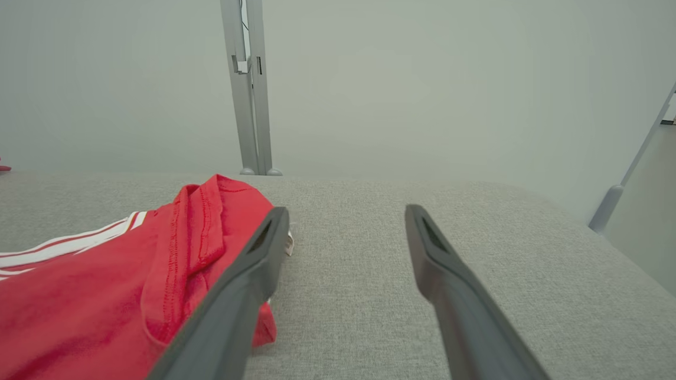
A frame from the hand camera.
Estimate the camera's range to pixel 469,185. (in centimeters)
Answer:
I'd say 44.9 cm.
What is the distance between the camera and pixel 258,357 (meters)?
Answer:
Estimated at 0.192 m.
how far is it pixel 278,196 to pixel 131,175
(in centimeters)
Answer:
That's roughly 23.0 cm.
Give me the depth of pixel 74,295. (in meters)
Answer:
About 0.186 m from the camera.
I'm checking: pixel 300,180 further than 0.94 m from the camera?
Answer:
no
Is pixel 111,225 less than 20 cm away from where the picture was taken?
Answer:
no
